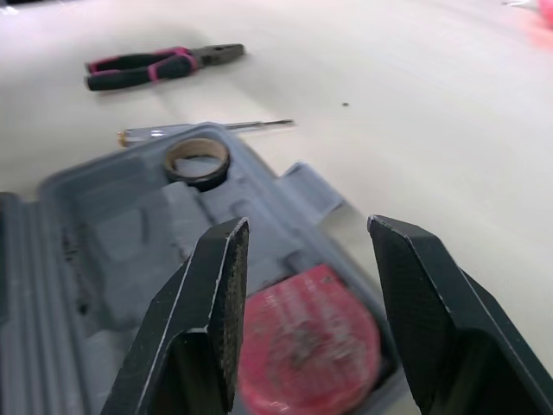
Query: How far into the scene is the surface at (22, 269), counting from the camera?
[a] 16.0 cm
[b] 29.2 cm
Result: a
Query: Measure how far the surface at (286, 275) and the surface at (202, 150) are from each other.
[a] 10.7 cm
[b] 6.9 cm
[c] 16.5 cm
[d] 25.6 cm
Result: a
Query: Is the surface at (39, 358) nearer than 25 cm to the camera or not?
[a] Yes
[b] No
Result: a
